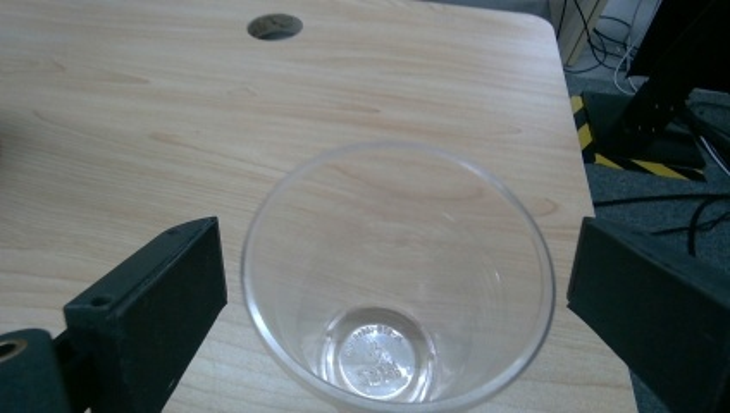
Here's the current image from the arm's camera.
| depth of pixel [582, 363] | 16 centimeters |
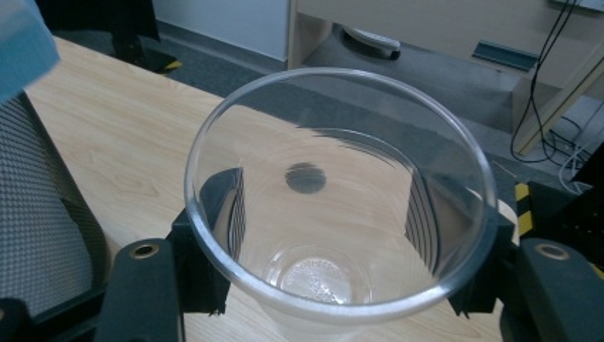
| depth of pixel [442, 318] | 28 centimeters |
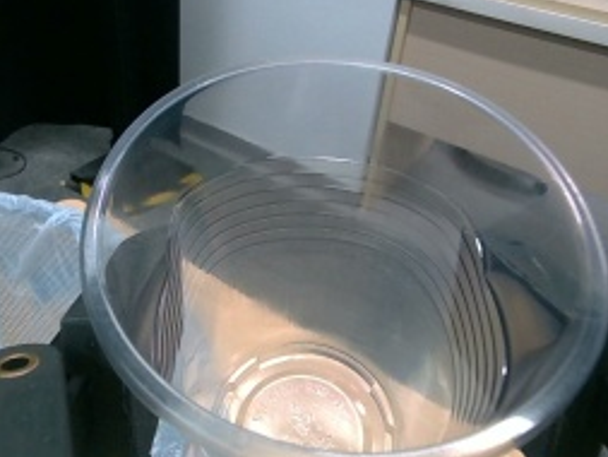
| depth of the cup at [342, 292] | 16 centimeters |
